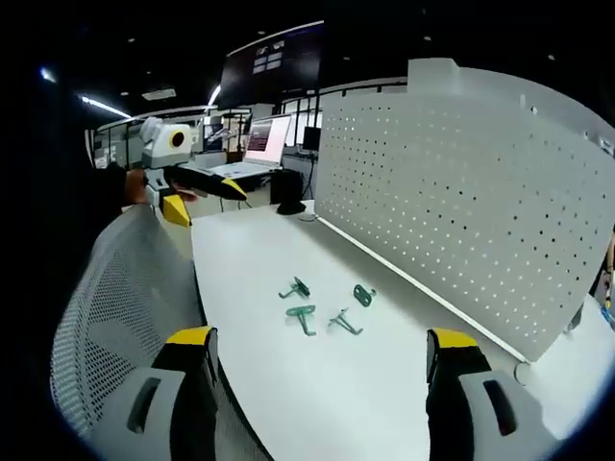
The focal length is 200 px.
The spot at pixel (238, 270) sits 37.6 cm from the camera.
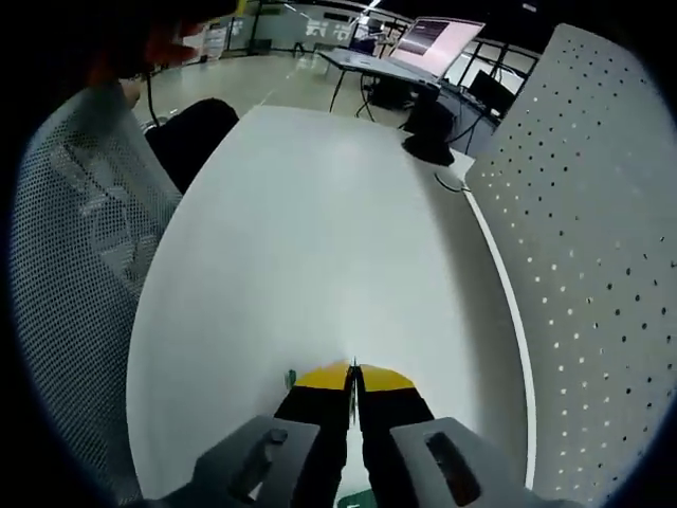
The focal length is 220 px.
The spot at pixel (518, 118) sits 19.6 cm from the camera.
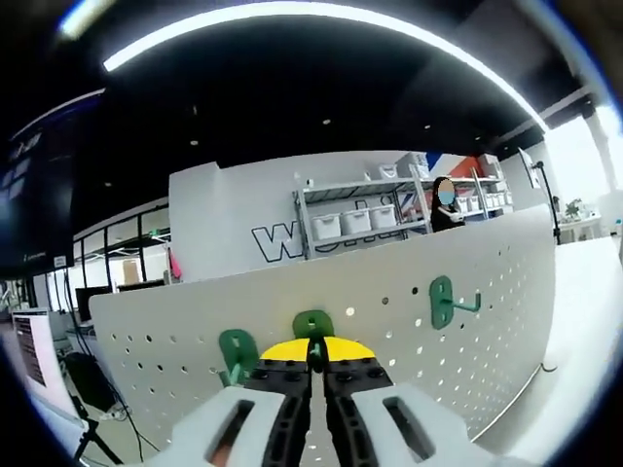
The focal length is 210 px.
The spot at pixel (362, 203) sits 285.2 cm from the camera.
